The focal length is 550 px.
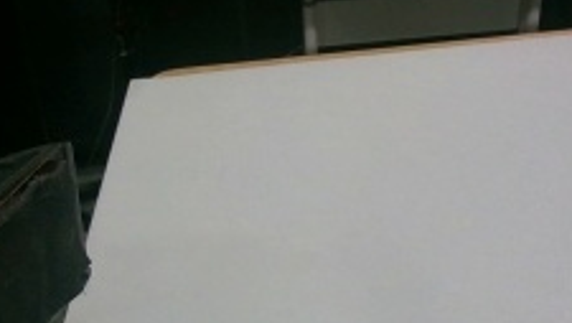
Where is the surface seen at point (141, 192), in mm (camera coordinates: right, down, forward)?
(-73, 15, 283)

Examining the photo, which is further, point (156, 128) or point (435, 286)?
point (156, 128)

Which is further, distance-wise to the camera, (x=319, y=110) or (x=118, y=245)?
(x=319, y=110)

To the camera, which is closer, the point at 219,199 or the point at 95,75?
the point at 219,199

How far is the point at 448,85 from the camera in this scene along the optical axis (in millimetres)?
382

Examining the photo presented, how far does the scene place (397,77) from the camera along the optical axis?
40.1 cm

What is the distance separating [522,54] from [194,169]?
282 mm

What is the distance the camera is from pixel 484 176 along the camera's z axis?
10.72 inches

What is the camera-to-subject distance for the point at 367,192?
0.877 feet

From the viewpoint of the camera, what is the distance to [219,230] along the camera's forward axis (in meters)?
0.247

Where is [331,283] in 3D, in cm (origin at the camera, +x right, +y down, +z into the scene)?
(1.7, 4.6, 21.1)

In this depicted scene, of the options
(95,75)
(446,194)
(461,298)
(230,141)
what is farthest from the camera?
(95,75)

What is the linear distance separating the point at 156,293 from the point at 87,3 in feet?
2.969

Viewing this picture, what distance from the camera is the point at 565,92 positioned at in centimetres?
35.6

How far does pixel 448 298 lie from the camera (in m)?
0.199

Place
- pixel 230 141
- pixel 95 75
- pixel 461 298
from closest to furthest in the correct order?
1. pixel 461 298
2. pixel 230 141
3. pixel 95 75

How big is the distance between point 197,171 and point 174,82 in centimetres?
14.7

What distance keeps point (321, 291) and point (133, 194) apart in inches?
4.75

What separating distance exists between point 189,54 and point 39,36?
0.387 metres

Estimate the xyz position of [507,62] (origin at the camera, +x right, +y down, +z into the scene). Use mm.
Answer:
(169, -76, 415)

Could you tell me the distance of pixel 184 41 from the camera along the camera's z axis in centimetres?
129.7

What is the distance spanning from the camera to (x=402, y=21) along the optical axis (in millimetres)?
1260

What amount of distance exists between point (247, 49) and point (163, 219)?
109.9cm
